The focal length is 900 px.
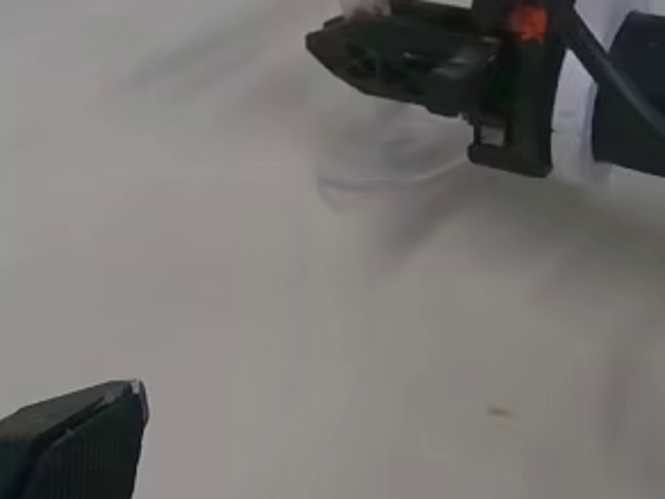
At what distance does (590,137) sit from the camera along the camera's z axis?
0.872 ft

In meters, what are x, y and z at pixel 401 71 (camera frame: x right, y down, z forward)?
(0.023, -0.057, 0.296)

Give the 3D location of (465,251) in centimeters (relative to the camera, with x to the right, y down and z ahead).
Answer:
(4.7, 0.1, 32.0)

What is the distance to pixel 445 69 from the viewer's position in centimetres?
28.1

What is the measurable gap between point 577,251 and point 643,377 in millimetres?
59

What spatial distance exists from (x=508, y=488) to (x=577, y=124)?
4.19 inches

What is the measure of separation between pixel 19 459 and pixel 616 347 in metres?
0.24

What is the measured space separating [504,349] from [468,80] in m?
0.08

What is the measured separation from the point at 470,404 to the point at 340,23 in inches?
5.44

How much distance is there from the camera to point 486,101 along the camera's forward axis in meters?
0.28

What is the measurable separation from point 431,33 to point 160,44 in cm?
17.0

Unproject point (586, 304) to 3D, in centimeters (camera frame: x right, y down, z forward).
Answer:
(8.6, 1.9, 30.1)

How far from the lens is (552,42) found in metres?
0.26

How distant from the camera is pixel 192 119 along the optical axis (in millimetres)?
376

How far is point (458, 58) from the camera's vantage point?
0.28 m

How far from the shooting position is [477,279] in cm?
30.9

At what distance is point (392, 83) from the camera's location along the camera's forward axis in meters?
0.30

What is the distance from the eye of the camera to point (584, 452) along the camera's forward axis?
0.835ft
